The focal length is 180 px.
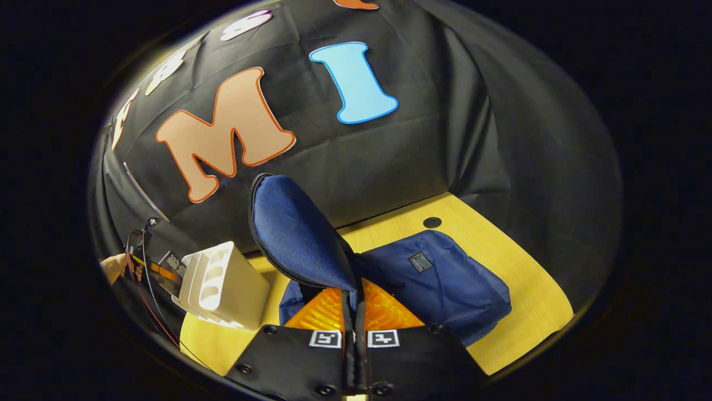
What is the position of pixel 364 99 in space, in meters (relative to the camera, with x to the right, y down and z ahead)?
(0.026, -0.304, 0.422)

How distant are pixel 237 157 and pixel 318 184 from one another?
247mm

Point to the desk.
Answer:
(524, 301)

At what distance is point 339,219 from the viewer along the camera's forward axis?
0.59 meters

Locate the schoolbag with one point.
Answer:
[440, 284]

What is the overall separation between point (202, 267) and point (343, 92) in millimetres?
704

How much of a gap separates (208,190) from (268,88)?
0.36 m

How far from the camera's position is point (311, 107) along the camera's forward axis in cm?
40.6

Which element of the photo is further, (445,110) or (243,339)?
(445,110)

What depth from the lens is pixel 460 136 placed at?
513 millimetres

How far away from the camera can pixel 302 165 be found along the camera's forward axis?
474mm

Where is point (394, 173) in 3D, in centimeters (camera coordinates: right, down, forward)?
(11.7, -9.5, 55.4)

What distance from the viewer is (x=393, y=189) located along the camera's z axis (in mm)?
584

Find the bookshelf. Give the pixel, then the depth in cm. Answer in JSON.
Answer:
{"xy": [227, 284], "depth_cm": 31.0}

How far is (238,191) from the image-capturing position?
44.6 centimetres

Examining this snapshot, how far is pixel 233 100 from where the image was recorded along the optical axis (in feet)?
1.05

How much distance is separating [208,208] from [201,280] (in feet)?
0.85

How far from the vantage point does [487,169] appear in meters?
0.54
